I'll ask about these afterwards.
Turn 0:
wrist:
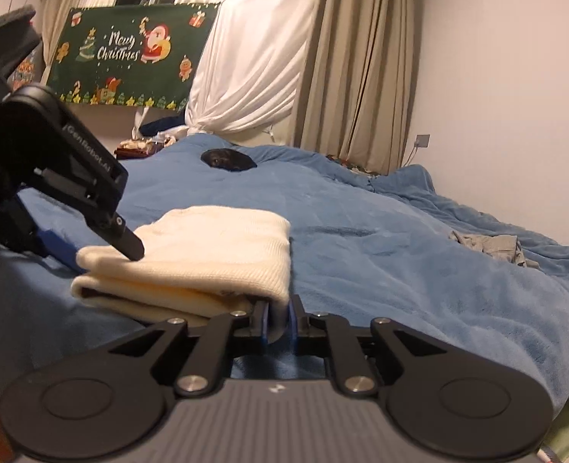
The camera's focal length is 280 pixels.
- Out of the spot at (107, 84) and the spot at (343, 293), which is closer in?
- the spot at (343, 293)
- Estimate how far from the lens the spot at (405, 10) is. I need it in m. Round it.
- around 1.6 meters
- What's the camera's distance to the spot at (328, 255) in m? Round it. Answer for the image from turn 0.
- around 0.3 meters
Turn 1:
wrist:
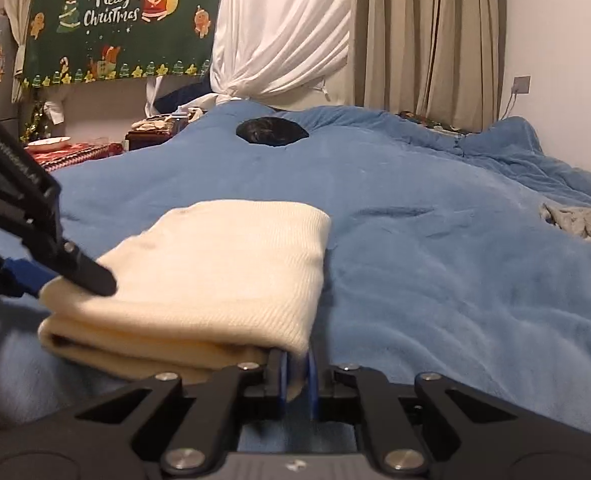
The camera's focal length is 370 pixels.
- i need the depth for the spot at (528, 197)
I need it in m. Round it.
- around 0.5 meters
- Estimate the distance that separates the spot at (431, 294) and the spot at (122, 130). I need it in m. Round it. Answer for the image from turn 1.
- around 2.4 meters
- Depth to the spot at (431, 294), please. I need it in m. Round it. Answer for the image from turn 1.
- around 0.2 meters
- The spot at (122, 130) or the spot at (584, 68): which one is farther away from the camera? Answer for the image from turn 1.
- the spot at (122, 130)
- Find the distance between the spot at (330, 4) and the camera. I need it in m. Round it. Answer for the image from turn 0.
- around 1.6 meters
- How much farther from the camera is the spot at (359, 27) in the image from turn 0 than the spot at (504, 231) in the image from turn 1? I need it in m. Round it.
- 1.4 meters
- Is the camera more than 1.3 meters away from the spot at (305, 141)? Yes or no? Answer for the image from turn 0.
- yes
